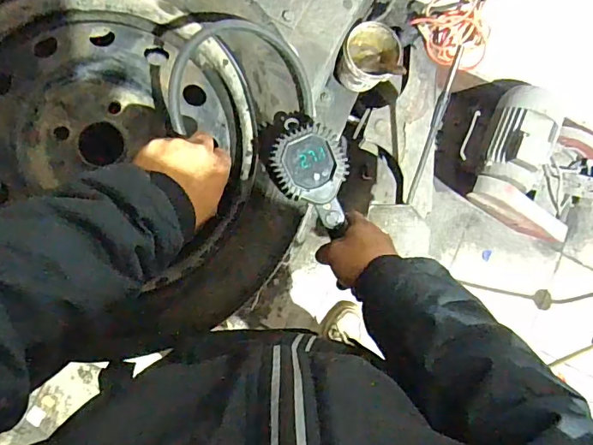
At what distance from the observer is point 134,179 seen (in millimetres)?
406

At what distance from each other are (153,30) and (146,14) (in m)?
0.023

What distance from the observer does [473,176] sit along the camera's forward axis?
1365mm

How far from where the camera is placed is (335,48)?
1.021 m

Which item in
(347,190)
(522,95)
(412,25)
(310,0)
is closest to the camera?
(310,0)

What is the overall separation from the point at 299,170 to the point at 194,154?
0.132 m

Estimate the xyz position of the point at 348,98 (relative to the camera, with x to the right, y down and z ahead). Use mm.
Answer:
(130, -310, 1192)

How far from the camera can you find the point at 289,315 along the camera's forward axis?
1.446 m

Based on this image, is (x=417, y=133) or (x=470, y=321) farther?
(x=417, y=133)

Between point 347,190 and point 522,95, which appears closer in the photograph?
point 522,95

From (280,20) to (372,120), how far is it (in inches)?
13.32

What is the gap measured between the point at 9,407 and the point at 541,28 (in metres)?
1.606

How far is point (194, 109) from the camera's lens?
0.591m

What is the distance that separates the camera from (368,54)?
1.117 m

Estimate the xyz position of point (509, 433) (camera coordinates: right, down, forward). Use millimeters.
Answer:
(148, 147, 332)

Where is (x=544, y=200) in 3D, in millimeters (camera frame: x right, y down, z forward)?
(745, -66, 1431)

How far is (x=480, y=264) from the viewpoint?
1.531 metres

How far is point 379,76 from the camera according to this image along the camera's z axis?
3.481ft

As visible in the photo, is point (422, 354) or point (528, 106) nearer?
point (422, 354)

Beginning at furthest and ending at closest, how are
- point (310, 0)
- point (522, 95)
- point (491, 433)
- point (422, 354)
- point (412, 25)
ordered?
point (522, 95)
point (412, 25)
point (310, 0)
point (422, 354)
point (491, 433)

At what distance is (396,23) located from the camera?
3.826ft

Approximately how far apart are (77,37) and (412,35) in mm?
854

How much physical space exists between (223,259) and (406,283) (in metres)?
0.238
